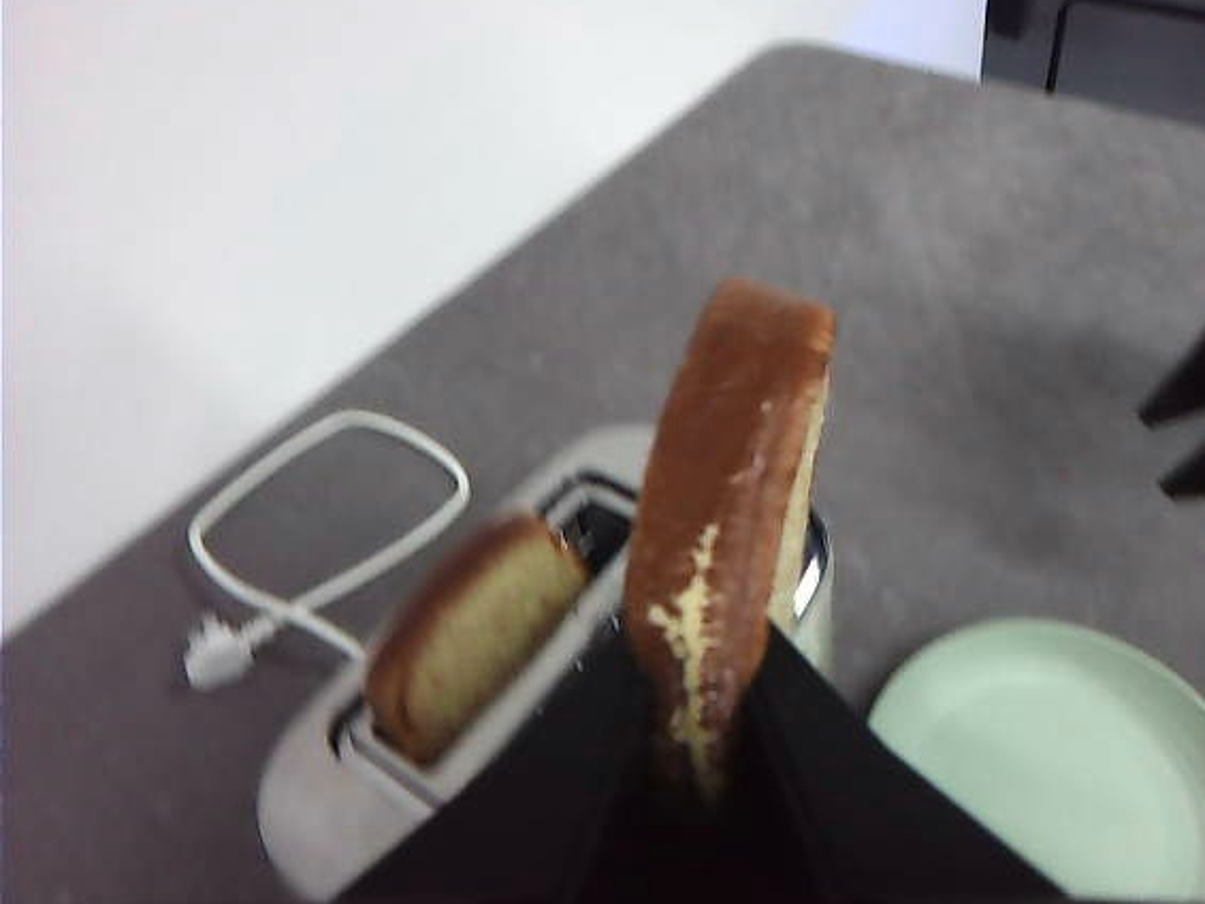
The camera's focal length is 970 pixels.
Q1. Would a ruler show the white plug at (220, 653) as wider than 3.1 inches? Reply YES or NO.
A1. NO

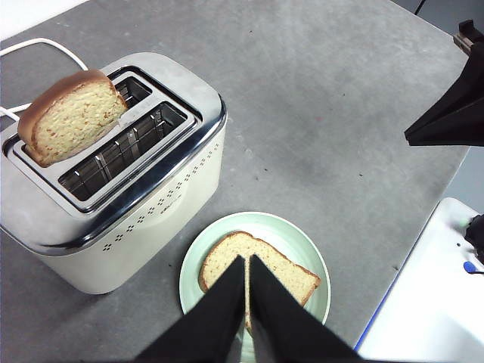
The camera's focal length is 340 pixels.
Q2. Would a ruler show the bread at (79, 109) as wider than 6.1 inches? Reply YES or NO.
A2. NO

